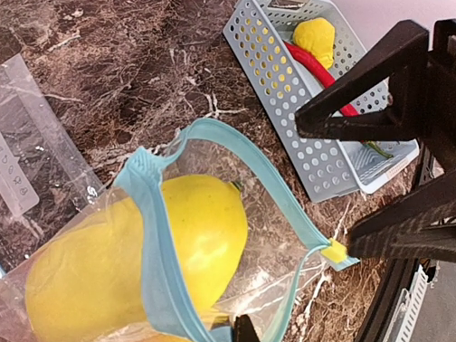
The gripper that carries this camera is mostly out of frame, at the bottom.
what's the forward distance to the rough yellow fruit at pixel (315, 35) from the fingertips along the approach axis
1. 42 cm
2. 90 cm
3. 421 cm
4. 195 cm
1. 42 cm
Work out how far left or right the rough yellow fruit at pixel (315, 35) is from the claw.
1. 13 cm to the left
2. 13 cm to the right
2. 13 cm to the right
Using the camera on the wrist, should the hand be nudged up or down to point right at the rough yellow fruit at pixel (315, 35)?
1. up
2. down
1. up
